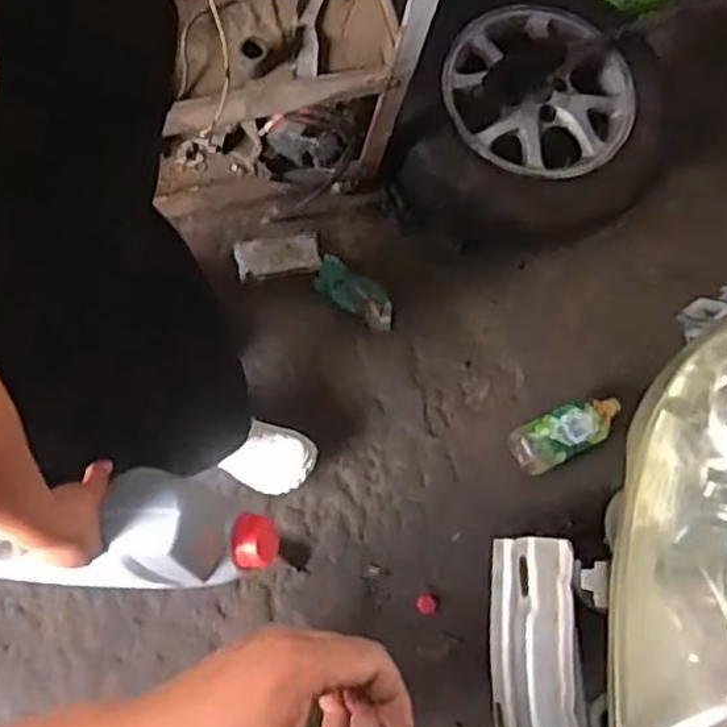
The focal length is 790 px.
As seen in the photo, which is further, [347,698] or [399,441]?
[399,441]

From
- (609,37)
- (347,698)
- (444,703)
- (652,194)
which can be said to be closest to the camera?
(347,698)

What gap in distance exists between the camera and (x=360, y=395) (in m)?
1.56

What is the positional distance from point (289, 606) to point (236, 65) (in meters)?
0.95

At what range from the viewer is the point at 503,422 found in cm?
155.6

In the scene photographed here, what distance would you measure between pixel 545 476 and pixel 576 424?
108 millimetres

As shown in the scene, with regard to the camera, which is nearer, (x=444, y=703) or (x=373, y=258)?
(x=444, y=703)

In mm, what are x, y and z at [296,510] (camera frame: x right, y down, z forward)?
(-128, 275, 1495)

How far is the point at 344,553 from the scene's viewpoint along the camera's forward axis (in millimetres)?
1475

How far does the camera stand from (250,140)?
59.95 inches

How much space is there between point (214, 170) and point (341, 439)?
1.931 feet

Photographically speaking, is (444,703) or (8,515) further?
(444,703)

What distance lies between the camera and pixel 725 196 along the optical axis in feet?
5.68

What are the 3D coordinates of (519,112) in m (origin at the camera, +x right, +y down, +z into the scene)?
(0.297, -0.483, 1.525)

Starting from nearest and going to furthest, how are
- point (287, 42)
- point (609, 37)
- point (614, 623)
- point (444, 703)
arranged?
point (614, 623) < point (287, 42) < point (444, 703) < point (609, 37)

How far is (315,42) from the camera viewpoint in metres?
1.24

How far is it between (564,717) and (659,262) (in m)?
1.21

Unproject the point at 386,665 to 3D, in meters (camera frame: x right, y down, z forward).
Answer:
(0.011, 0.159, 0.429)

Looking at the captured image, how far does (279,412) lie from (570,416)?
1.778 ft

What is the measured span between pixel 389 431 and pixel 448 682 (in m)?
0.45

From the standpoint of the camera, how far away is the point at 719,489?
0.72 m

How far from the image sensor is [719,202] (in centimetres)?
172.8

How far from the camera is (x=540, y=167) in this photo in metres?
1.54
